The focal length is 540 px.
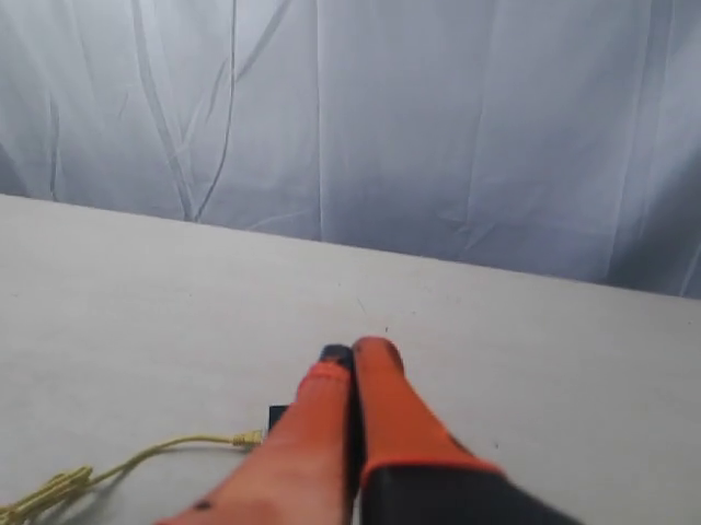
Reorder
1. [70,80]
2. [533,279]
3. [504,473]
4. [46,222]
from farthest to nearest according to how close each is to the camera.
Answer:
1. [70,80]
2. [46,222]
3. [533,279]
4. [504,473]

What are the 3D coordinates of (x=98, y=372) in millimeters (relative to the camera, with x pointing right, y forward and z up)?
(-265, 574, -140)

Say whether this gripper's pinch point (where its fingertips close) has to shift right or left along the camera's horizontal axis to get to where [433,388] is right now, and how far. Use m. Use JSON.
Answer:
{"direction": "right", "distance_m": 0.088}

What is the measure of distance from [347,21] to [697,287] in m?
0.665

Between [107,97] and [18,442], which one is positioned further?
[107,97]

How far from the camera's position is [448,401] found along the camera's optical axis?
0.560 m

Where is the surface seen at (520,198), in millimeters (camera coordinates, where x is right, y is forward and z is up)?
(267, 843, 64)

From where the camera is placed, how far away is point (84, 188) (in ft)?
3.474

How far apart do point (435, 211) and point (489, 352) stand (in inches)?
12.56

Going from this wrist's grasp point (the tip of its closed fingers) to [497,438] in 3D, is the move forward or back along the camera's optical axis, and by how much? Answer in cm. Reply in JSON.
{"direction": "forward", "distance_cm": 40.4}

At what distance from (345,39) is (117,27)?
37.6cm

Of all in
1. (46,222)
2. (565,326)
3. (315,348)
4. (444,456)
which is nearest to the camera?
(444,456)

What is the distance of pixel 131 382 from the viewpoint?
564 mm

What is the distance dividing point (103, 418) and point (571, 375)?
19.25 inches

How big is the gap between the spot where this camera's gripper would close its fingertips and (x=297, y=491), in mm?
55

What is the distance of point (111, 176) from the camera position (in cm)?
102.9

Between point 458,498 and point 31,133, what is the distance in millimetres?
1158

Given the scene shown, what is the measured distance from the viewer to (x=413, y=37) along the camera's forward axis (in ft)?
2.494

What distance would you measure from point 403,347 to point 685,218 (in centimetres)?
48.1

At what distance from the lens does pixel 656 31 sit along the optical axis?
68.1 centimetres

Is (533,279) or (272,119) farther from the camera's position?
(272,119)

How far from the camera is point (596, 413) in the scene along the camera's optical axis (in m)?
0.556

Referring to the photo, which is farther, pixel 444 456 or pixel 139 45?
pixel 139 45

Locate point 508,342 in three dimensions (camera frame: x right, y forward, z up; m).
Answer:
(0.190, 0.646, -0.123)

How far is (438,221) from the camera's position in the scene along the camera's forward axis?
90.1 centimetres

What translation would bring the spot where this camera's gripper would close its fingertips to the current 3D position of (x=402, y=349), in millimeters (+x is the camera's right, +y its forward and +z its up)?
(60, 506, -94)

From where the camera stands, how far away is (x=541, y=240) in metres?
0.869
